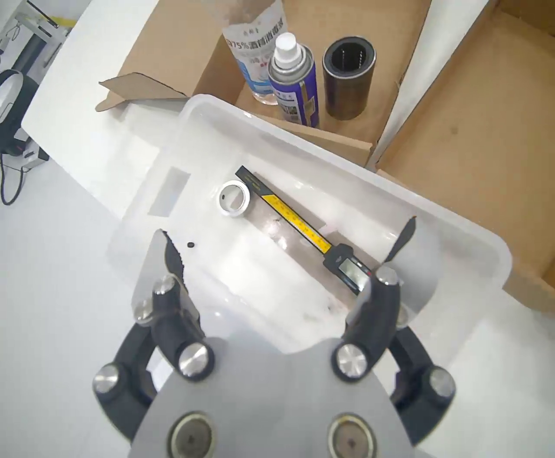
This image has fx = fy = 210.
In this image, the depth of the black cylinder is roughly 191 mm.
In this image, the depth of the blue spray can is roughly 181 mm.
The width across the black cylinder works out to 47 mm.
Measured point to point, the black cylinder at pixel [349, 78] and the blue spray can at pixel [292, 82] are 57 mm apart.
